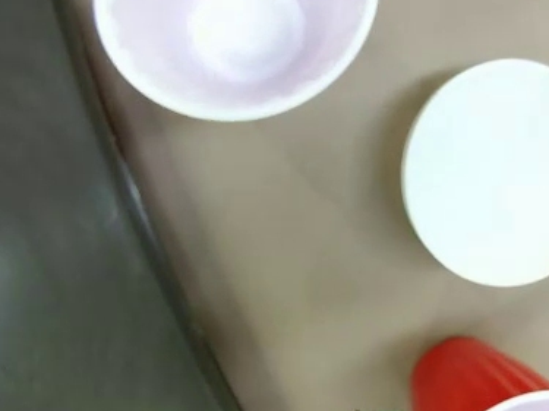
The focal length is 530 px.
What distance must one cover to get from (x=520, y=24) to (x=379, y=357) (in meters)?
0.224

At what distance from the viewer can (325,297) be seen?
30.2 centimetres

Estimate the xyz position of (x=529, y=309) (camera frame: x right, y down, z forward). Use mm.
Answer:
(171, 69, 323)

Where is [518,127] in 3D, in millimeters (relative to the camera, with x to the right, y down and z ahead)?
(129, -43, 261)

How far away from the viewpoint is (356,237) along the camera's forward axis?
297 millimetres

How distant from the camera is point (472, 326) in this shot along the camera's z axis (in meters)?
0.320

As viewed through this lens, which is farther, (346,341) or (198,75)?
(346,341)

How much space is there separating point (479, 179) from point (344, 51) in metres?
0.125

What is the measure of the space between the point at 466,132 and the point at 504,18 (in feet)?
0.282

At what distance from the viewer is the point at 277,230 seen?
29.0 centimetres

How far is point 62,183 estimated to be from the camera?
0.893 feet

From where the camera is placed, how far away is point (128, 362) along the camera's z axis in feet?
0.972

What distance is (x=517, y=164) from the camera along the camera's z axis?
0.265 metres

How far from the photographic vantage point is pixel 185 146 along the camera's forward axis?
27.6 cm

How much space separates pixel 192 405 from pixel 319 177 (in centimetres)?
15.8

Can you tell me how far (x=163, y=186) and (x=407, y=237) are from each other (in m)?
0.141

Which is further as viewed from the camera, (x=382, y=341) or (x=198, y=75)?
(x=382, y=341)

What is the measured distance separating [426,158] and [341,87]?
60 millimetres

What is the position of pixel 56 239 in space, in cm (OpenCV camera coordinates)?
(-12.1, 1.7, 27.7)

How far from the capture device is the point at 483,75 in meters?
0.249
